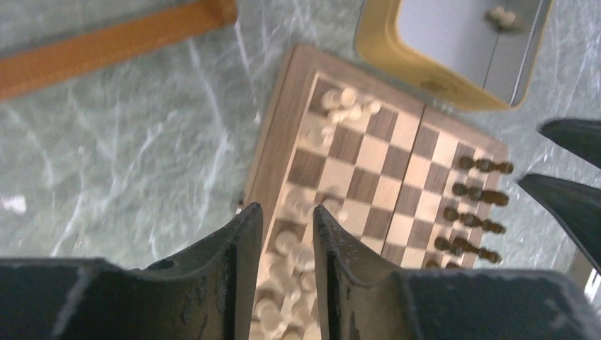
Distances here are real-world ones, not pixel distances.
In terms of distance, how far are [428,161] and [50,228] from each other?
33.0cm

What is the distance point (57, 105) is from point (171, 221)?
0.377ft

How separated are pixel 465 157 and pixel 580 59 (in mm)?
295

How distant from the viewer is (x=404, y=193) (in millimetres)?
306

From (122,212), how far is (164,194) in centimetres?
3.3

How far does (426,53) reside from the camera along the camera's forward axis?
0.326 m

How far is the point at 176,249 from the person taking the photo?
25.3 centimetres

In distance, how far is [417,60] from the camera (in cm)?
25.8

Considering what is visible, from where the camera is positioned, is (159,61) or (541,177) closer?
(541,177)

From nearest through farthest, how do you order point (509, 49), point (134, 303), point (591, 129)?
point (134, 303) < point (591, 129) < point (509, 49)

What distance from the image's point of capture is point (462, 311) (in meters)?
0.031

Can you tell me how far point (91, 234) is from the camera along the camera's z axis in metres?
0.227

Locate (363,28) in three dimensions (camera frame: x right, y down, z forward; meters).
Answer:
(0.059, -0.132, 0.281)

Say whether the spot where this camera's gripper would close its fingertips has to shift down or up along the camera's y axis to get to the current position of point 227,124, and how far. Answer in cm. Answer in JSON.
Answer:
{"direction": "up", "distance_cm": 5.8}

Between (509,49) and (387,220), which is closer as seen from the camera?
(387,220)

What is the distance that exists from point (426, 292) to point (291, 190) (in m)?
0.228

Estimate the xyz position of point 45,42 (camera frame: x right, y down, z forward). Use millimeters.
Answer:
(-170, -87, 203)

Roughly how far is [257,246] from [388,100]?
212mm

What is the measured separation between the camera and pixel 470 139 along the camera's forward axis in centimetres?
33.5

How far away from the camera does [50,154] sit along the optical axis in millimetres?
212

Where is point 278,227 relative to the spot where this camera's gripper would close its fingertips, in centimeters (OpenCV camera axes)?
(-1.1, 3.0, 11.0)

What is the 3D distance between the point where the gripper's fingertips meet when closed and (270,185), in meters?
0.105

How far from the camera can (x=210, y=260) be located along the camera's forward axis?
0.079 meters

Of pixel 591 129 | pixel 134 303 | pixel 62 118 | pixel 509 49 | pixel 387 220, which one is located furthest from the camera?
pixel 509 49

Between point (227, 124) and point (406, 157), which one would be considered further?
point (406, 157)

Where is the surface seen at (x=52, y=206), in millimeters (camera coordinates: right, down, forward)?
(-176, 25, 216)

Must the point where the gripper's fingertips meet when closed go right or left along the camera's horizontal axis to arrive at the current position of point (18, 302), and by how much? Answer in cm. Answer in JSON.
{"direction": "left", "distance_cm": 2.3}
